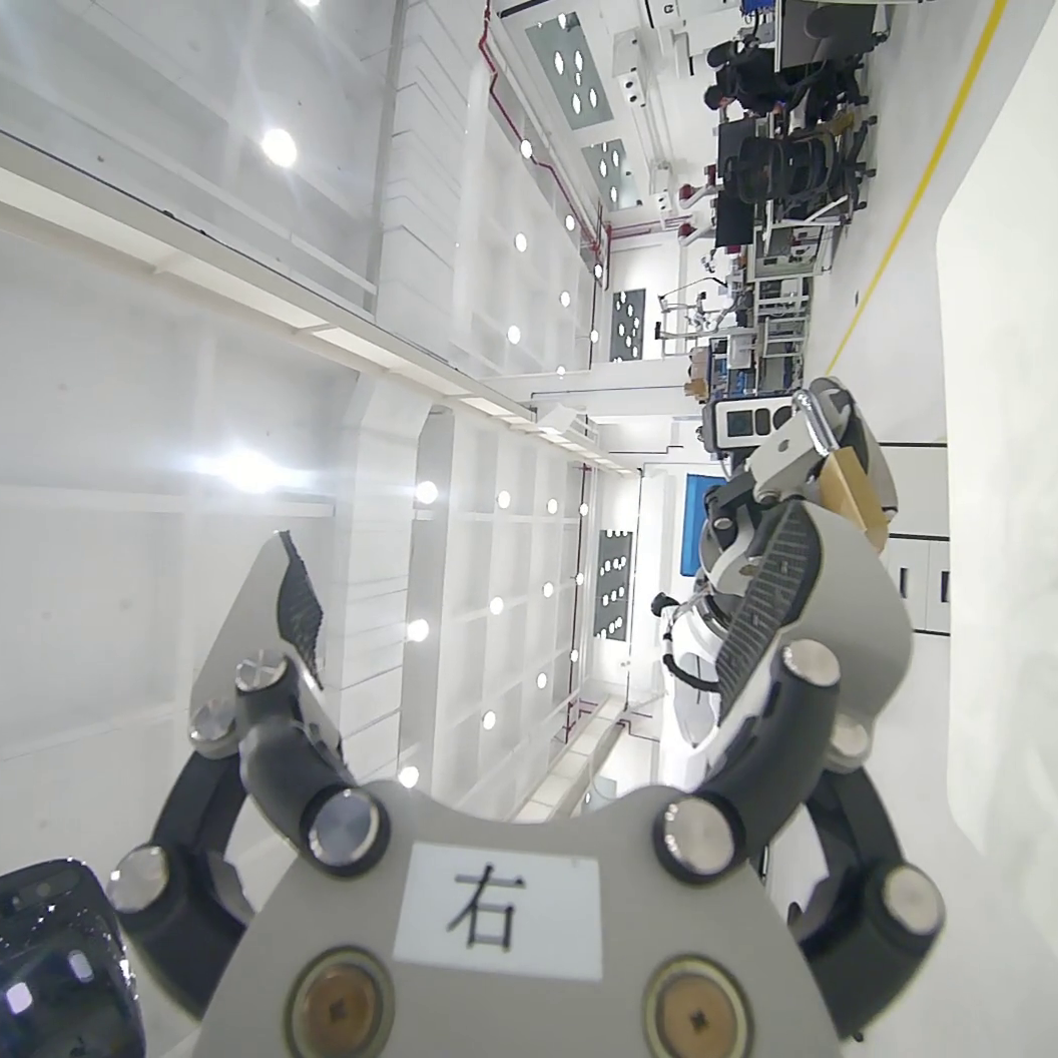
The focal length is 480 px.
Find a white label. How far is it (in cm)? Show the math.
Location: (478, 909)
Edge pixels: (403, 902), (601, 921)
Size in pixels = √((601 - 403)² + (921 - 902)²) = 199 px
Physical size ≈ 2.2 cm
Depth = focal length · physical size / size in pixels = 480 · 2.2 / 199 = 5.3 cm
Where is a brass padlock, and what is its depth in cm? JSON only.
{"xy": [847, 494], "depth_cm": 16.9}
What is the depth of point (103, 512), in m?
2.74
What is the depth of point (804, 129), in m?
3.60
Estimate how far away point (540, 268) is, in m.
6.46
